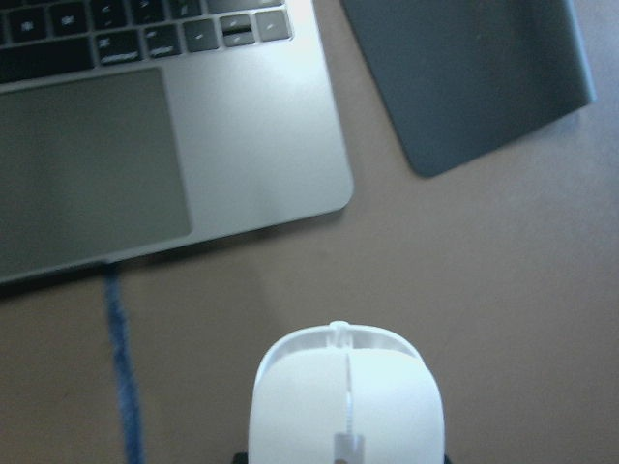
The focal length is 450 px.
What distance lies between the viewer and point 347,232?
0.241 m

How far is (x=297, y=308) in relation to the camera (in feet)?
0.770

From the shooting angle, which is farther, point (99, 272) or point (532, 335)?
point (532, 335)

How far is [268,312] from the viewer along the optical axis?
232mm

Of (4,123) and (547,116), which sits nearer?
(4,123)

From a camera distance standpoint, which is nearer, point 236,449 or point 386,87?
point 236,449

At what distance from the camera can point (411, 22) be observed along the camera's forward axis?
26.2 cm

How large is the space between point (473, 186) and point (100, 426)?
230mm

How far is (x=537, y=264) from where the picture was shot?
10.04 inches

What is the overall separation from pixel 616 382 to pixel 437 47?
0.716ft

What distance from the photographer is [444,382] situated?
239 mm

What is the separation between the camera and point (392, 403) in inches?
5.51

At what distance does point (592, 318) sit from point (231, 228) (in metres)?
0.210

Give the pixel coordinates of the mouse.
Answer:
(342, 401)

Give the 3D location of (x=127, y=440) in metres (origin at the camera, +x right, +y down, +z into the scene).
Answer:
(-0.087, 0.098, 0.214)

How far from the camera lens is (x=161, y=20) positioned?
23.1 centimetres

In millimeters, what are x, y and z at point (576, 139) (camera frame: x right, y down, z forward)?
(160, -57, 269)

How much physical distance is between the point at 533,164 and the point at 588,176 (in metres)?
0.037
